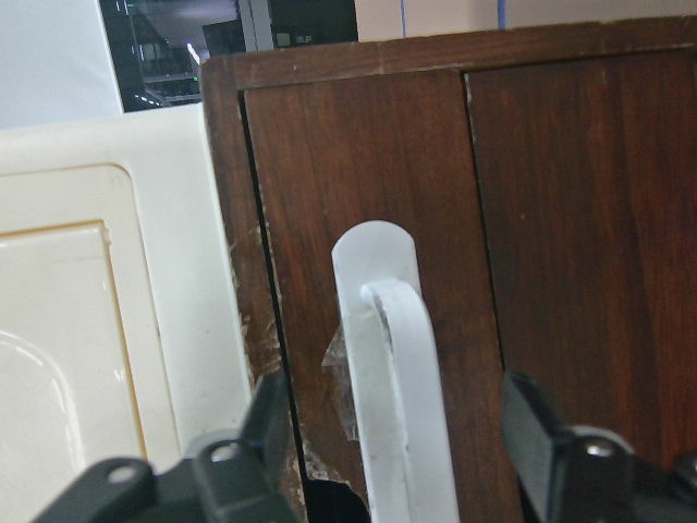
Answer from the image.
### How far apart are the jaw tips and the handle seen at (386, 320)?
2.3 centimeters

